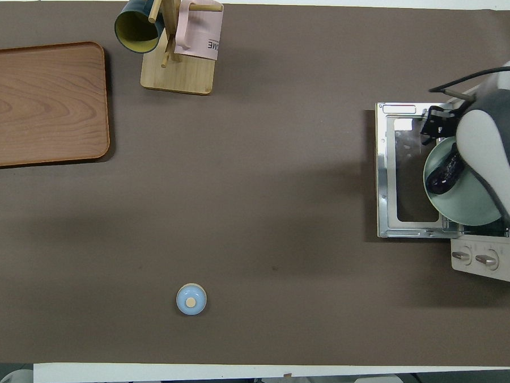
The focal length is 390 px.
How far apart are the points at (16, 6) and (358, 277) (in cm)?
97.9
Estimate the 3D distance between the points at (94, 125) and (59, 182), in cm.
14.8
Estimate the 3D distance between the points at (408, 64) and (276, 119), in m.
0.329
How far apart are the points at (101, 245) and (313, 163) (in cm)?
49.9
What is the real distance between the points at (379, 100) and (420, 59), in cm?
14.3
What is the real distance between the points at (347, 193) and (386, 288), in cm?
22.2
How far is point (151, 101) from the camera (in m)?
0.870
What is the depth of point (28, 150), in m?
0.847
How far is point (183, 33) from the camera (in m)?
0.666
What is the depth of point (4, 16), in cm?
88.4
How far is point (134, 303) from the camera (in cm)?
83.0
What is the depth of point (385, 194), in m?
0.816
